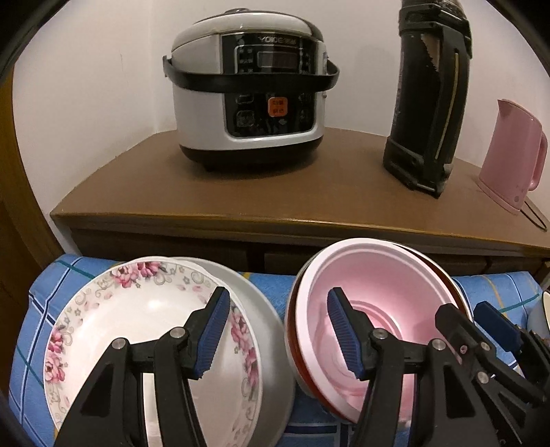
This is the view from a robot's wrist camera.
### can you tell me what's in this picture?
two black robot grippers are in front of a flowered plate and a pink bowl on a blue checked cloth, with a cooker, a tall black container and a pink jug-like item on a brown shelf behind.

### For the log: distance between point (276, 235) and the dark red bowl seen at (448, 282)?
5.9 inches.

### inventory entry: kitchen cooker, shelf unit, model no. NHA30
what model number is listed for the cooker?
NHA30

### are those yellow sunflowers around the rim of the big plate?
no, the flowers around the rim are pink.

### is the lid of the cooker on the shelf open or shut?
the cooker's lid is shut.

